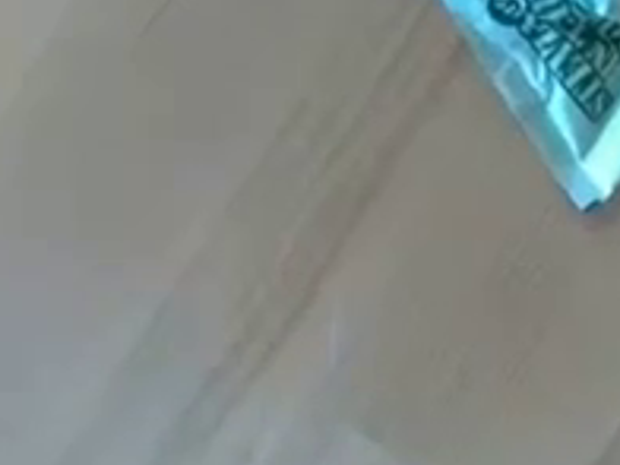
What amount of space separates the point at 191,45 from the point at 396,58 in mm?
39

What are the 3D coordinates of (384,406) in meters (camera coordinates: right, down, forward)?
(0.015, 0.035, 0.201)

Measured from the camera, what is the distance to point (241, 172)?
203 millimetres

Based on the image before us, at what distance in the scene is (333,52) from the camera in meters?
0.200

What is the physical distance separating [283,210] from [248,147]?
1.4cm

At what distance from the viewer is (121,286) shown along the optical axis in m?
0.207

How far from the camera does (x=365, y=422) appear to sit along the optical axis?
0.663 feet

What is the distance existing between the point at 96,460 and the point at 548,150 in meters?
0.109

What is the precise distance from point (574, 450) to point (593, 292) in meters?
0.032

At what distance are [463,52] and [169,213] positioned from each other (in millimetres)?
64

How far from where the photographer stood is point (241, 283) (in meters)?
0.204

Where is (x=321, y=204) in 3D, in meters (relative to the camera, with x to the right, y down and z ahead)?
(0.002, -0.005, 0.201)

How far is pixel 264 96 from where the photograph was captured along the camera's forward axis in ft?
0.662

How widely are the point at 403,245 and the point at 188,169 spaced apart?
0.044 meters

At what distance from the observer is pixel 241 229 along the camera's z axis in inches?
8.01

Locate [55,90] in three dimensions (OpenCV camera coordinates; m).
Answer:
(-0.049, -0.027, 0.207)

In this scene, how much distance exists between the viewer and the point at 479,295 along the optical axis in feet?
0.650

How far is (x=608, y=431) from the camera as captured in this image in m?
0.196
